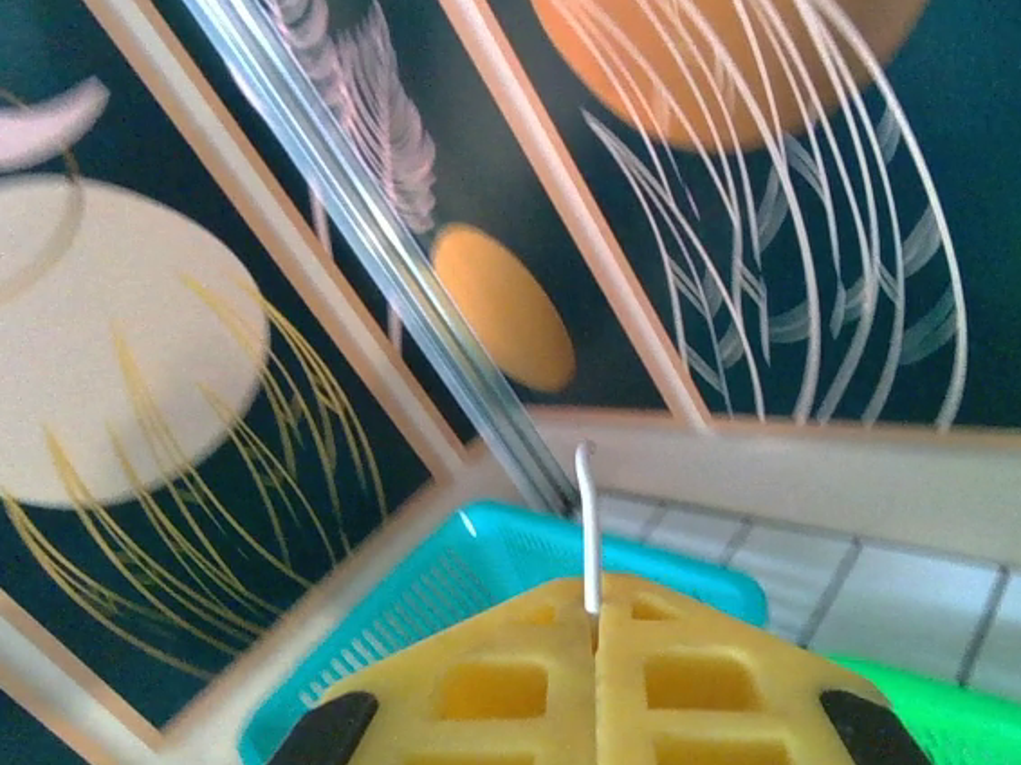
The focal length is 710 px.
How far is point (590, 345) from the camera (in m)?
0.598
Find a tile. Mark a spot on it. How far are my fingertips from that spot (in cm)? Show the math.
Where the fingertips would meet: at (592, 616), depth: about 9.3 cm
Tile: at (908, 608), depth: about 45.4 cm
Ahead = object depth - fingertip depth = 45.4 - 9.3 = 36.1 cm
Right of the fingertips: about 21.1 cm
Down from the fingertips: about 12.9 cm
Straight-line distance = sqrt(ahead^2 + right^2 + down^2) = sqrt(36.1^2 + 21.1^2 + 12.9^2) = 43.8 cm
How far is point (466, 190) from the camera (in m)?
0.578
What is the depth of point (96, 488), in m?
0.555
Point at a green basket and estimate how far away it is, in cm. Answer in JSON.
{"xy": [976, 735], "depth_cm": 28.5}
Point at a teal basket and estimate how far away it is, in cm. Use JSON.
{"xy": [495, 549], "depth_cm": 63.0}
